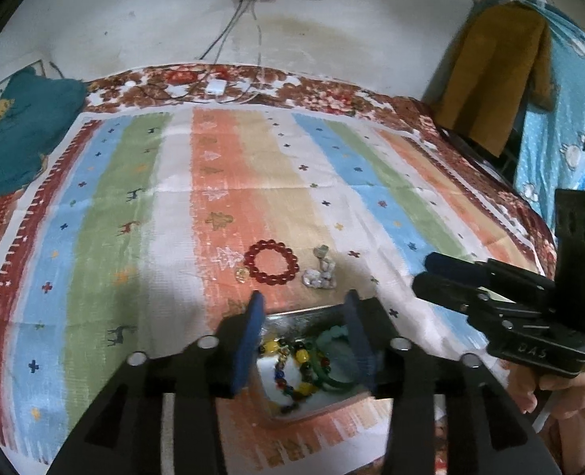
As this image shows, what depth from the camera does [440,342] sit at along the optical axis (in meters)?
0.269

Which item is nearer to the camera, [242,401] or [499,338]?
[499,338]

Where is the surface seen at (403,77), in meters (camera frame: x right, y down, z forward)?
(0.606, -0.895, 1.046)

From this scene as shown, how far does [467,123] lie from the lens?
3.106ft

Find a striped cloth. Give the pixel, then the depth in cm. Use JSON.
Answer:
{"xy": [140, 214], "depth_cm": 32.0}

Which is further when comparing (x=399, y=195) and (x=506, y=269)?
(x=399, y=195)

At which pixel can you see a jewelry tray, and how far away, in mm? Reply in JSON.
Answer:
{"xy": [300, 318], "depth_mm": 218}

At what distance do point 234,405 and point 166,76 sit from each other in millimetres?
1041

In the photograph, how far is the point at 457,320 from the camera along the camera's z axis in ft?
0.999

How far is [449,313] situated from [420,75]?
1380 millimetres

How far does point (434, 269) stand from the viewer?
0.178m

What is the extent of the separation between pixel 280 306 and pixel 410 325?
17.4 centimetres

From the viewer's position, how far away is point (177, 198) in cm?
36.3

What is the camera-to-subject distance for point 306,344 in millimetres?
245

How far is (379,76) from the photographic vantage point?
1030 mm

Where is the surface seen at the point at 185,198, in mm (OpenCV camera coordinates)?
(-173, -62, 366)

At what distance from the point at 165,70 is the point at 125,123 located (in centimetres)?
42.5

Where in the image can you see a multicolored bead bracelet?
[288, 369]

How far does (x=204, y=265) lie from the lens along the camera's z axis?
29.3 centimetres

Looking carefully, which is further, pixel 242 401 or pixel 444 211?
pixel 444 211

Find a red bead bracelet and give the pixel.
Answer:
(272, 263)
